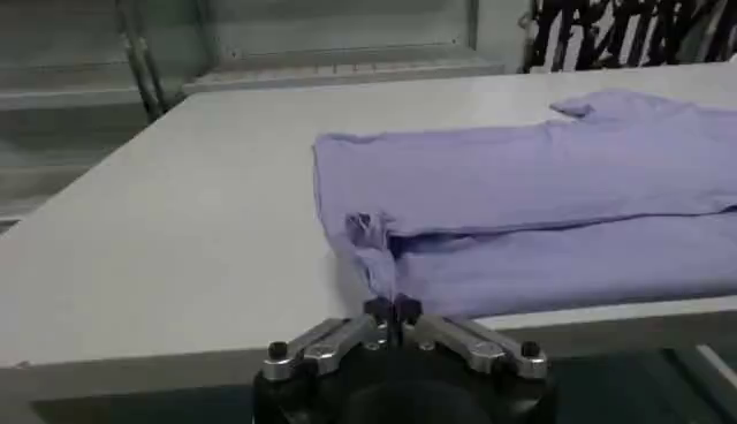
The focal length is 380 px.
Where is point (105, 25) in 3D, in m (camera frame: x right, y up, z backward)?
(-0.818, 0.590, -1.165)

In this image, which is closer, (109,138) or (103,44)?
(103,44)

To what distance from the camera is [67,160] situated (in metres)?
1.364

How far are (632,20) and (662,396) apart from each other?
1.135m

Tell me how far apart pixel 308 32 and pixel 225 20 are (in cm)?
26.7

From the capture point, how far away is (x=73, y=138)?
1.432 m

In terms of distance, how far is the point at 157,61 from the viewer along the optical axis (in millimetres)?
954

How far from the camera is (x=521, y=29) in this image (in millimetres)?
1305

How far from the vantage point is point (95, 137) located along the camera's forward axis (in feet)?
4.709

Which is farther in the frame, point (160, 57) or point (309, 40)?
point (309, 40)

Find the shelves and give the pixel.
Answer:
[335,63]

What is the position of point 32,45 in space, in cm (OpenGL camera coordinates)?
(-99.4, 50.6, -111.7)

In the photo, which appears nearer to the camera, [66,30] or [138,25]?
[138,25]

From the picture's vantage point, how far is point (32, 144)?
4.596 ft

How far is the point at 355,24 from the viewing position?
123.5cm

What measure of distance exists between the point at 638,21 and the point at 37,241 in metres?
1.619

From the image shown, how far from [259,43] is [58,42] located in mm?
581

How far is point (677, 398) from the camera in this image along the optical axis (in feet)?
3.082
